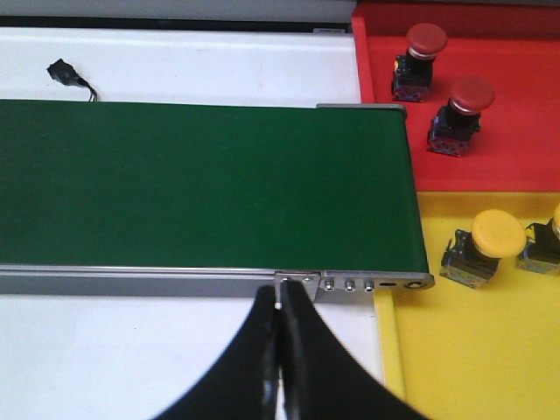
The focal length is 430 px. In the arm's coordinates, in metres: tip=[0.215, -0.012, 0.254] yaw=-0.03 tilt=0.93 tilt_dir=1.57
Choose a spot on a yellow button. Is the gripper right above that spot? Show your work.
Yellow button: at (499, 234)
Spot straight below the gripper: (299, 418)
Gap right in the image ≈ 0.149 m
Gap up in the image ≈ 0.106 m
Image right, in the arm's axes = (cos(yaw), sin(yaw)) = (cos(-0.03), sin(-0.03)) = (1.000, -0.030)
Image up, in the arm's axes = (-sin(yaw), cos(yaw)) = (0.030, 1.000)
Move = gap right × image right + gap up × image up = 0.149 × (1.000, -0.030) + 0.106 × (0.030, 1.000) = (0.152, 0.102) m
Target = tip + move = (0.215, -0.012) + (0.152, 0.102) = (0.367, 0.090) m
Length of the move = √(0.152² + 0.102²) = 0.183 m
Lined up (within 0.02 m)? 0.183 ≥ 0.02, so no
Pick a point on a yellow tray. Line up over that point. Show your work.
Yellow tray: at (469, 353)
Spot straight below the gripper: (299, 418)
Gap right in the image ≈ 0.135 m
Gap up in the image ≈ 0.041 m
Image right, in the arm's axes = (cos(yaw), sin(yaw)) = (cos(-0.03), sin(-0.03)) = (1.000, -0.030)
Image up, in the arm's axes = (-sin(yaw), cos(yaw)) = (0.030, 1.000)
Move = gap right × image right + gap up × image up = 0.135 × (1.000, -0.030) + 0.041 × (0.030, 1.000) = (0.136, 0.037) m
Target = tip + move = (0.215, -0.012) + (0.136, 0.037) = (0.351, 0.025) m
Length of the move = √(0.136² + 0.037²) = 0.141 m
Already lined up (within 0.02 m)? 0.141 ≥ 0.02, so no
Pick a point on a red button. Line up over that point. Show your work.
Red button: at (426, 38)
Spot straight below the gripper: (299, 418)
Gap right in the image ≈ 0.135 m
Gap up in the image ≈ 0.306 m
Image right, in the arm's axes = (cos(yaw), sin(yaw)) = (cos(-0.03), sin(-0.03)) = (1.000, -0.030)
Image up, in the arm's axes = (-sin(yaw), cos(yaw)) = (0.030, 1.000)
Move = gap right × image right + gap up × image up = 0.135 × (1.000, -0.030) + 0.306 × (0.030, 1.000) = (0.144, 0.302) m
Target = tip + move = (0.215, -0.012) + (0.144, 0.302) = (0.359, 0.290) m
Length of the move = √(0.144² + 0.302²) = 0.335 m
Already lined up (within 0.02 m)? 0.335 ≥ 0.02, so no
